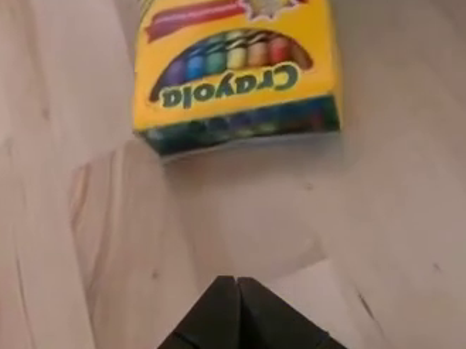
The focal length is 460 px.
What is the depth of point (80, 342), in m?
0.176
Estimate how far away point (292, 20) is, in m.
0.155
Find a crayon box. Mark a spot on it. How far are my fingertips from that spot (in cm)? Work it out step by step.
Where the fingertips would meet: at (243, 294), depth ≈ 10.9 cm
Crayon box: at (238, 78), depth ≈ 15.6 cm
Forward = object depth - fingertip depth = 15.6 - 10.9 = 4.7 cm
Right of the fingertips ≈ 0.3 cm
Down from the fingertips ≈ -6.6 cm
Straight-line distance = sqrt(forward^2 + right^2 + down^2) = sqrt(4.7^2 + 0.3^2 + (-6.6)^2) = 8.1 cm
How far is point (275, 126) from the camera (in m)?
0.161
